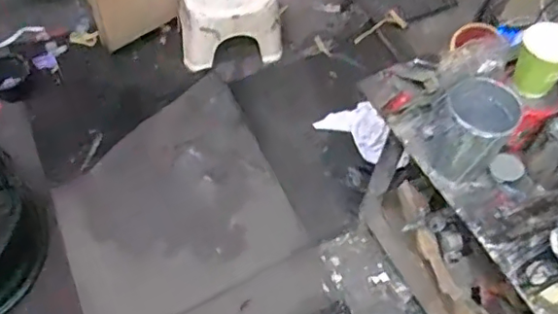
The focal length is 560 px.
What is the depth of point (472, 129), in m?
0.83
